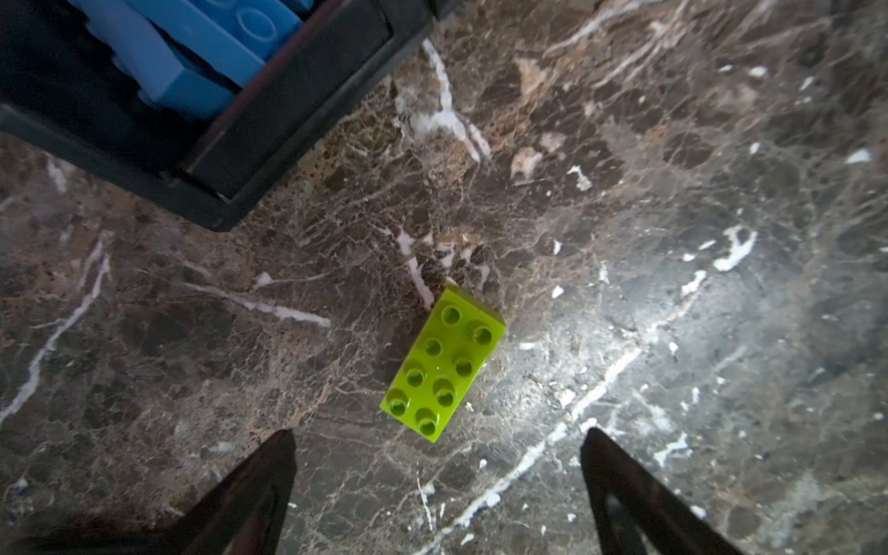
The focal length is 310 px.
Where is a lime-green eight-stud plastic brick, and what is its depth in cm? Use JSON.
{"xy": [444, 362], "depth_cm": 14.1}
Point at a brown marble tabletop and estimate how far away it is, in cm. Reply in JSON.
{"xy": [673, 241], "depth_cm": 14.3}
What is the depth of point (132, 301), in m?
0.177
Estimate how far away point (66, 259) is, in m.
0.178
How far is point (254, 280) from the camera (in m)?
0.168
